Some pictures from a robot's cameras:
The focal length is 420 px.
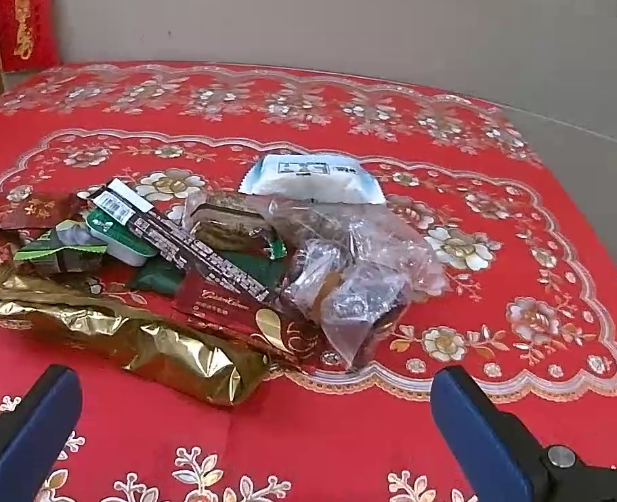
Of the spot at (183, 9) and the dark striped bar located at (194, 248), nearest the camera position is the dark striped bar located at (194, 248).
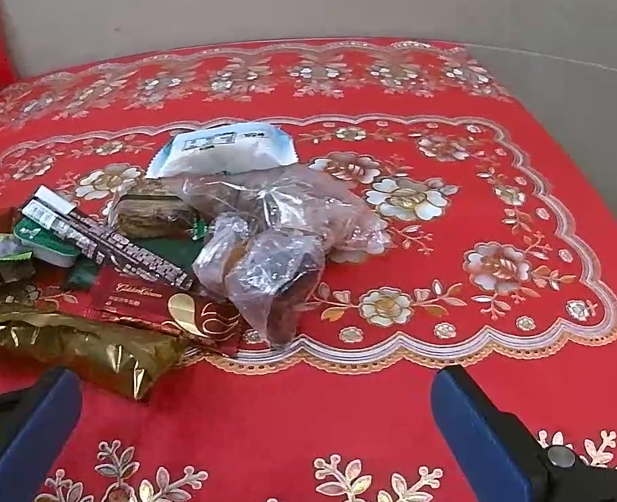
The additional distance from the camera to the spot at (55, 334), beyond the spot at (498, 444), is 105 mm.
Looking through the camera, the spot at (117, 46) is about 609 mm away.
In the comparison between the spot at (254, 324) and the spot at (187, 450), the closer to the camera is the spot at (187, 450).
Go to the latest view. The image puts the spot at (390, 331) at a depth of 217 mm.
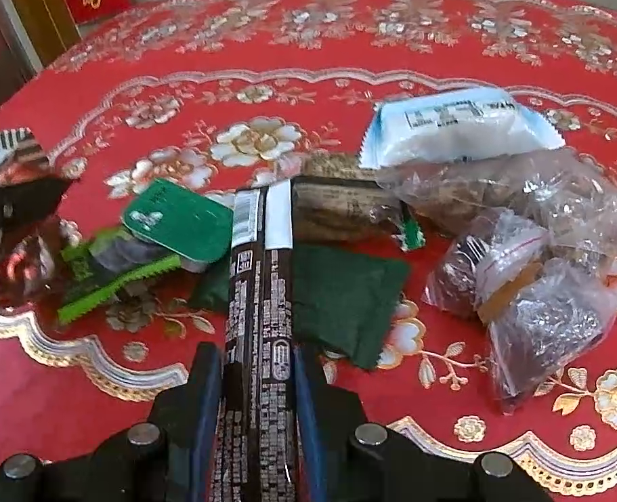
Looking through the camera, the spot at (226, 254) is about 193 mm away.
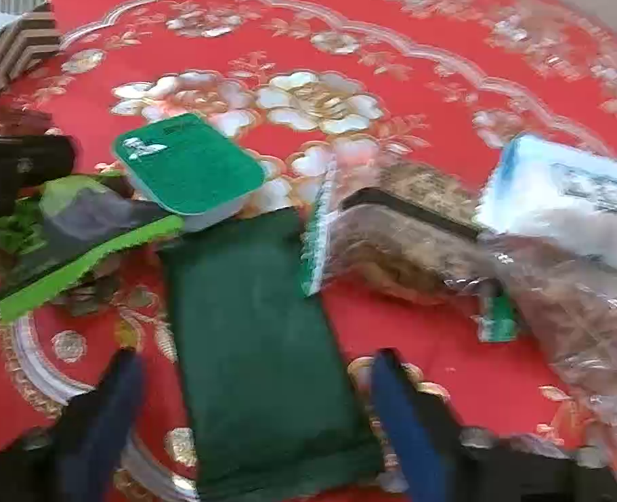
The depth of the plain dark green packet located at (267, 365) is 118 mm.
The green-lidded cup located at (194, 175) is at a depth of 140 mm.
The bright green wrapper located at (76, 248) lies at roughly 103 mm from the camera.
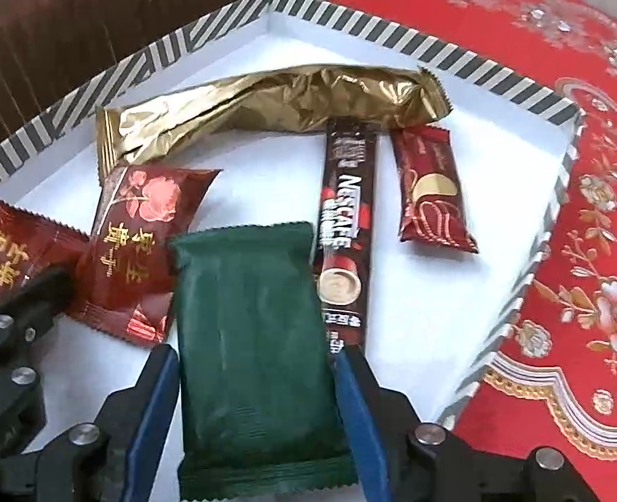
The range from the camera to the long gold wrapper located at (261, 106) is 189 mm.
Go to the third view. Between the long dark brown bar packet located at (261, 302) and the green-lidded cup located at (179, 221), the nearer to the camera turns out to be the long dark brown bar packet.
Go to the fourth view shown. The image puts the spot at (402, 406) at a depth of 94 mm.
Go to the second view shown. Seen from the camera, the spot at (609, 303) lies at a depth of 220 mm.
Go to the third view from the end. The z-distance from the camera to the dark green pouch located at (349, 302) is 173 mm.
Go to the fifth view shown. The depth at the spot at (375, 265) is 166 mm.
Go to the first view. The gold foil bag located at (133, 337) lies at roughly 195 mm from the camera.
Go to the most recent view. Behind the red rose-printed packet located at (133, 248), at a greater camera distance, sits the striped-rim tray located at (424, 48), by 68 mm.
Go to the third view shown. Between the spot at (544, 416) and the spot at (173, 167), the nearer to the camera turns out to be the spot at (544, 416).
